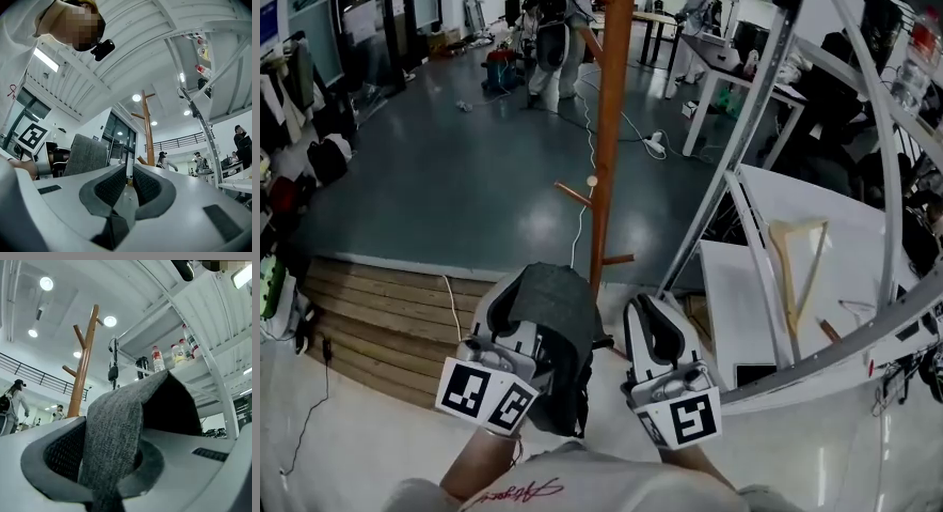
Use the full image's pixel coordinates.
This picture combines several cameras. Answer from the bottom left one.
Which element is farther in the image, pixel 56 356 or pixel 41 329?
pixel 56 356

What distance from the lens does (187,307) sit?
160.9 centimetres

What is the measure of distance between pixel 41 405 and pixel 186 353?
637.3 centimetres

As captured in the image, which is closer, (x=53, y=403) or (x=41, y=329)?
(x=41, y=329)

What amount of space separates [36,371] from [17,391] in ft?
12.707

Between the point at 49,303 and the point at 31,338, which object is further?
the point at 31,338

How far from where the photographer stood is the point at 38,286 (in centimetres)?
206.5

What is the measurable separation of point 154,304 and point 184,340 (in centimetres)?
125.6

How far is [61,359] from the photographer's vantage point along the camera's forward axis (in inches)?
214.67

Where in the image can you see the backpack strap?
(118, 412)

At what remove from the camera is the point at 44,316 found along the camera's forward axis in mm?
3120

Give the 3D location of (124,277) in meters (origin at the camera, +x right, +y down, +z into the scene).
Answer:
(0.086, -1.402, 1.118)

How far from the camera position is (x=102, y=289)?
1.067 m

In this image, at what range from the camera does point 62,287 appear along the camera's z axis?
2.347m

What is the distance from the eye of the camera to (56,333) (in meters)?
4.002

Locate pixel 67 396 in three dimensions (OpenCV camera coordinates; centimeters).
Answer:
(-282.5, 59.7, 517.7)

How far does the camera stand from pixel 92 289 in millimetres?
1038

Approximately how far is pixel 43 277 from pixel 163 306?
157.16 inches
